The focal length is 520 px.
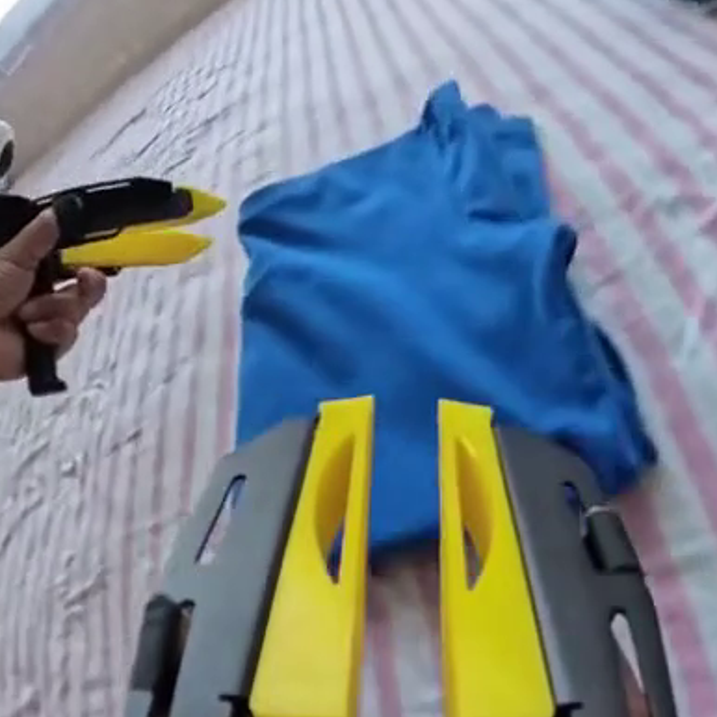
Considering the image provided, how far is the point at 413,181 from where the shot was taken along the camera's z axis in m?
0.457

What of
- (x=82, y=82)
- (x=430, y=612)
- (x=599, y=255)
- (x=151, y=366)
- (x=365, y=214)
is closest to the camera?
(x=430, y=612)

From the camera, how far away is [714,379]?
264 mm

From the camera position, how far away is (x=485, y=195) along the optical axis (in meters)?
0.386

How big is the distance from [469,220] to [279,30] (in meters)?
0.931

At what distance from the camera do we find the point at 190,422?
19.78 inches

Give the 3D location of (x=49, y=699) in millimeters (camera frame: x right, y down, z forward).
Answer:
(-352, 360, 441)

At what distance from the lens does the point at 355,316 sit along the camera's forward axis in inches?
16.21

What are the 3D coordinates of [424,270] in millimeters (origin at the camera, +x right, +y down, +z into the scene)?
(49, -68, 393)

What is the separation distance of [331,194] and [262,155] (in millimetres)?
269

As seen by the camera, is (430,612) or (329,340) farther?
(329,340)

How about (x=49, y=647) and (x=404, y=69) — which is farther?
(x=404, y=69)

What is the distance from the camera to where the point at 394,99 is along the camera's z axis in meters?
0.611

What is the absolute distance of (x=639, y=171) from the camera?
0.362 m

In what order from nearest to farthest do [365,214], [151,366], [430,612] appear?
1. [430,612]
2. [365,214]
3. [151,366]

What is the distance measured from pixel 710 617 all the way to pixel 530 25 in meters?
0.647

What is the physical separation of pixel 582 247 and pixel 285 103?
23.65 inches

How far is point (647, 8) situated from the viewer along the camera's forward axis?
46.3 centimetres

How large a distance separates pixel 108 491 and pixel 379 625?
1.233 feet

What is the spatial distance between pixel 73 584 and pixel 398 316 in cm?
45.9

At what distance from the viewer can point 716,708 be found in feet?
0.595

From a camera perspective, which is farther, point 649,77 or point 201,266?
point 201,266

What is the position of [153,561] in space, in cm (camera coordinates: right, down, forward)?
(-18.9, 17.8, 43.0)
